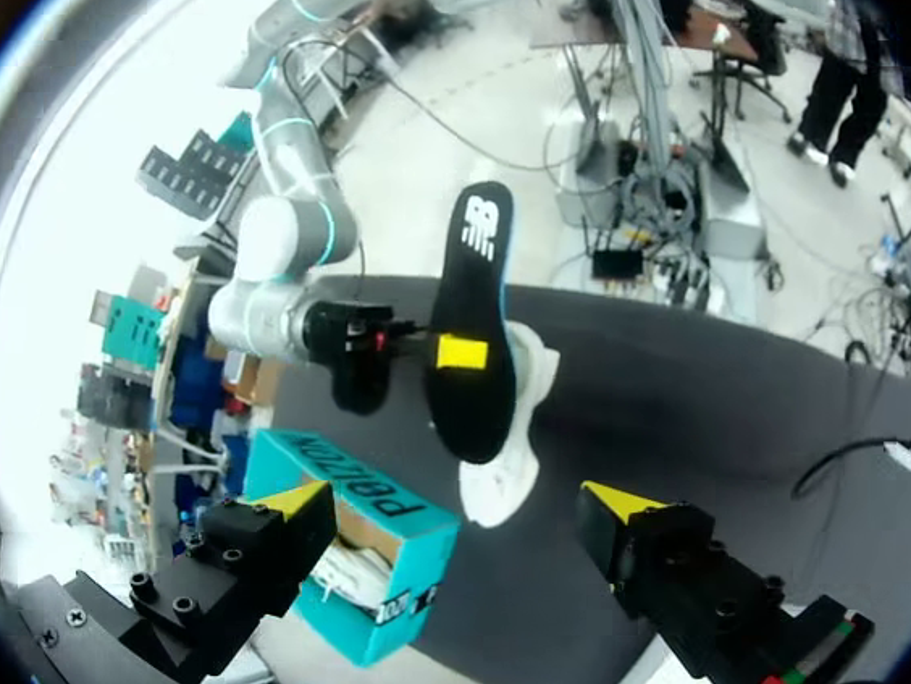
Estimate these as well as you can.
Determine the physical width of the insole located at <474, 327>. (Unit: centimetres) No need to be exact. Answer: About 7 cm across.
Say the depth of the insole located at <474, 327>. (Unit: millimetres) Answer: The insole located at <474, 327> sits about 293 mm away.
